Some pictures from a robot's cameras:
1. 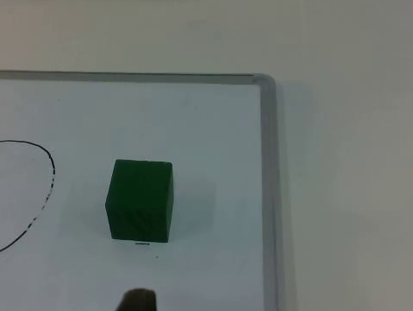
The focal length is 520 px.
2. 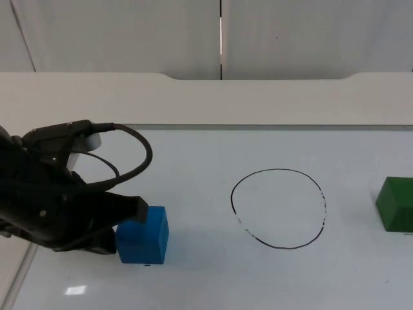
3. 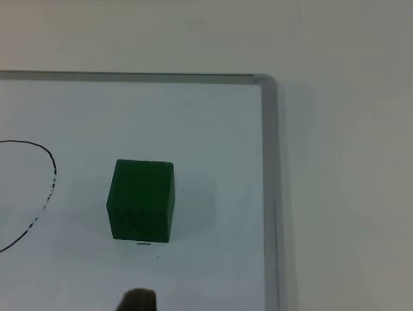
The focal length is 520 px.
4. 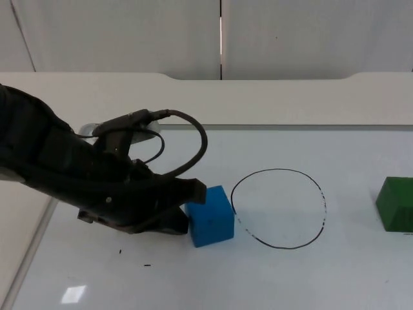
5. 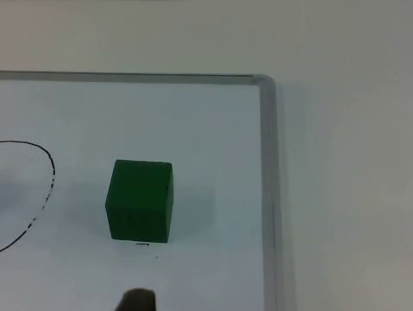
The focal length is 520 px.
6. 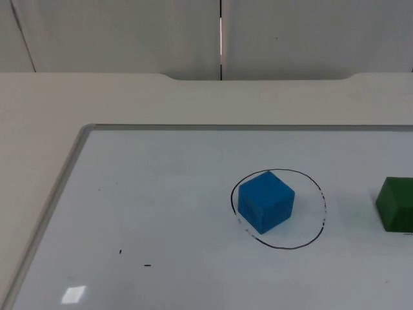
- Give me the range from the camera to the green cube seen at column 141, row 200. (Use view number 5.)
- 40.9 cm
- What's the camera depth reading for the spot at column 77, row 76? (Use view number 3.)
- 59.7 cm
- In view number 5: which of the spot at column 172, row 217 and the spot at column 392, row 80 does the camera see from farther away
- the spot at column 392, row 80
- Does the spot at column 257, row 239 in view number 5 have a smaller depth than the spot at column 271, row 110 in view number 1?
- yes
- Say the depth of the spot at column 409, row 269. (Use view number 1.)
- 42.6 cm
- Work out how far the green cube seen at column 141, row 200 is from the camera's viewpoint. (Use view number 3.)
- 40.9 cm
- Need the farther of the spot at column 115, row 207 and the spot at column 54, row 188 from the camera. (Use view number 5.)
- the spot at column 54, row 188
